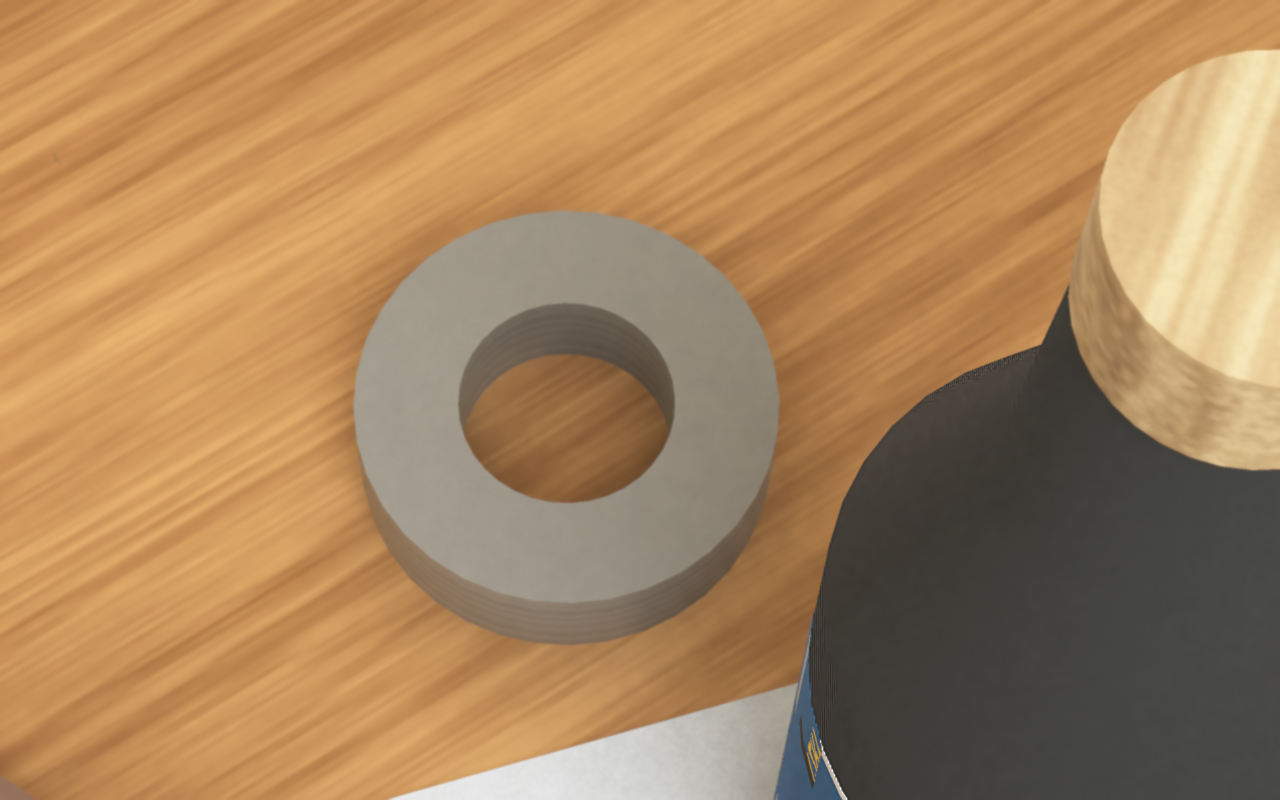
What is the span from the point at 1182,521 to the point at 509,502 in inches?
8.07

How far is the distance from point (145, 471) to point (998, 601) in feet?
0.704

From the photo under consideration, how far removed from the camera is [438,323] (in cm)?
48.9

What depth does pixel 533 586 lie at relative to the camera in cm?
47.3

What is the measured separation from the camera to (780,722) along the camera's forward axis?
48.6 cm

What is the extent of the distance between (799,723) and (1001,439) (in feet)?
0.259

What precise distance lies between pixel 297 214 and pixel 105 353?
37 millimetres

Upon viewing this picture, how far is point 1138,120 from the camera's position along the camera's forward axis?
265mm

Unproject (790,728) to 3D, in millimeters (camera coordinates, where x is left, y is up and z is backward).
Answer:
(-18, -40, -401)

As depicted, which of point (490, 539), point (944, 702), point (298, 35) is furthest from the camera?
point (298, 35)

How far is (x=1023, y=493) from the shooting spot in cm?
30.4

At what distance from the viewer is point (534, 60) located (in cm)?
52.8

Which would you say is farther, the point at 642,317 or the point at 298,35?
the point at 298,35

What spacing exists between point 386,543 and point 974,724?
0.183m

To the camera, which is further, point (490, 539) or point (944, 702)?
point (490, 539)

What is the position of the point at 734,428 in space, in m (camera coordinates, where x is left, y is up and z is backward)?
(-0.014, -0.004, -0.484)

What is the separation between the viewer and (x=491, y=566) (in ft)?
1.557

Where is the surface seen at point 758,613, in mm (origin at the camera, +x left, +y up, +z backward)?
(-18, -32, -493)

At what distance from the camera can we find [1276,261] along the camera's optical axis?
26.0cm

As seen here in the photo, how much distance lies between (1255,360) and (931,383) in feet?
0.825

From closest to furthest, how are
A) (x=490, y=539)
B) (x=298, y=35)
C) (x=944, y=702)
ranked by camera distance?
1. (x=944, y=702)
2. (x=490, y=539)
3. (x=298, y=35)

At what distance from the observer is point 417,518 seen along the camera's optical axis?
0.477 m

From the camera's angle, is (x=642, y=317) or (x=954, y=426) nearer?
(x=954, y=426)
